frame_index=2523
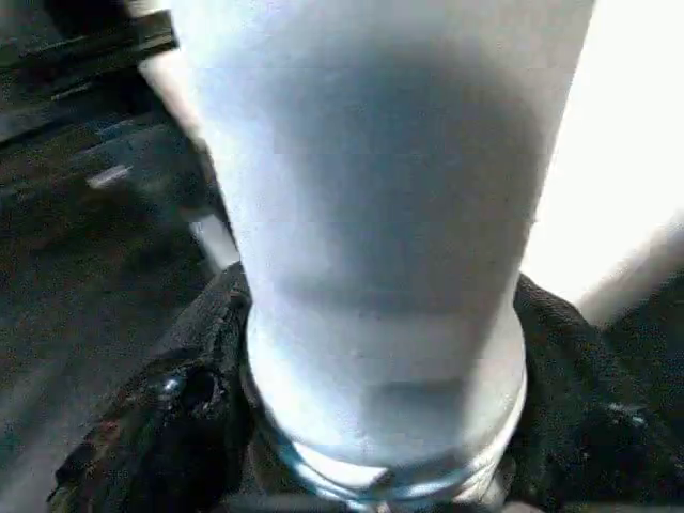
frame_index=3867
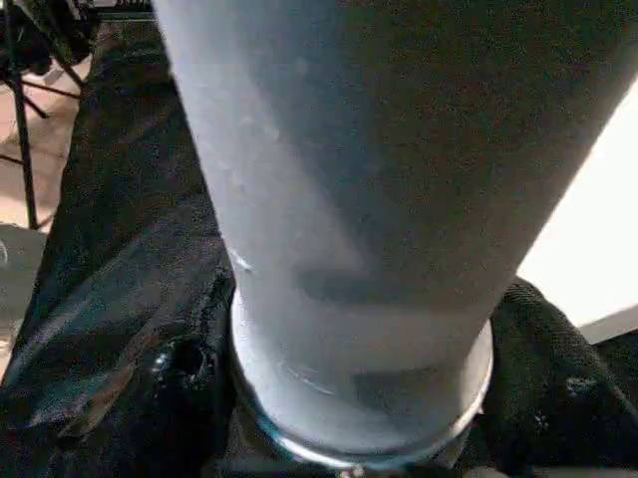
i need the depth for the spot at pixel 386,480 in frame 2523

~7.3 cm

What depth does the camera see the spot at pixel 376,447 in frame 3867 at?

~7.4 cm

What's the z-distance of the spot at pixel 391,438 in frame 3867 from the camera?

~7.4 cm

